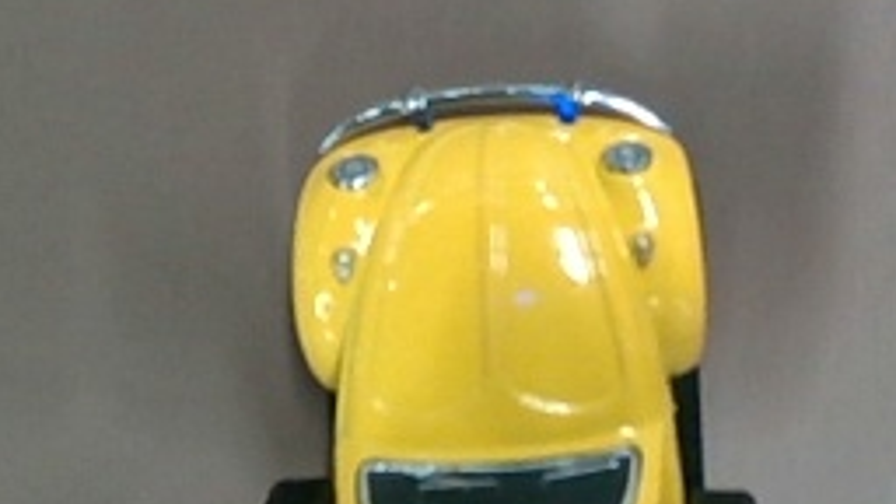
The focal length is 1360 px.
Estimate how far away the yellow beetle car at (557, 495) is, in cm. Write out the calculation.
Actual size: about 3.6 cm
Edge pixels: (337, 495), (684, 495)
Apparent size = 684 - 337 = 347 px
Distance from the camera = focal length * actual size / apparent size = 1360 * 3.6 / 347 = 14.1 cm
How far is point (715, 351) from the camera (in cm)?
17.0
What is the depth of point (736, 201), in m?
0.17
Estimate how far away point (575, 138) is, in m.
0.15
